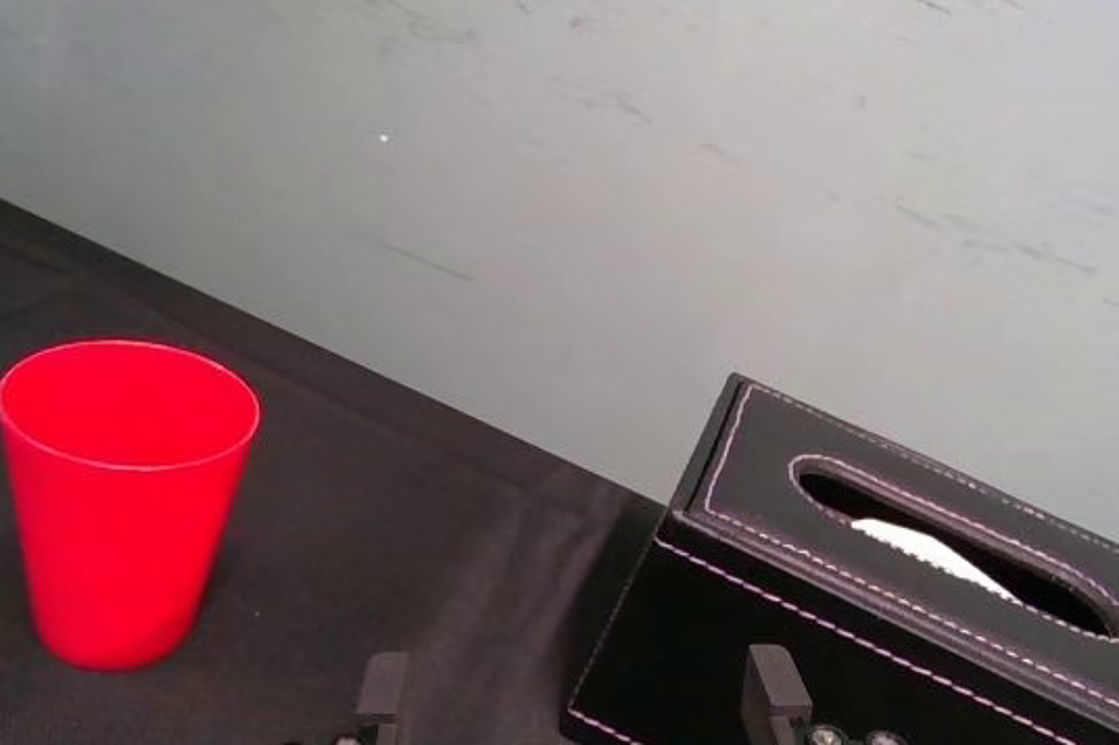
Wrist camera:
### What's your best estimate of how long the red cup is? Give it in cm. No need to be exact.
Probably 9 cm.

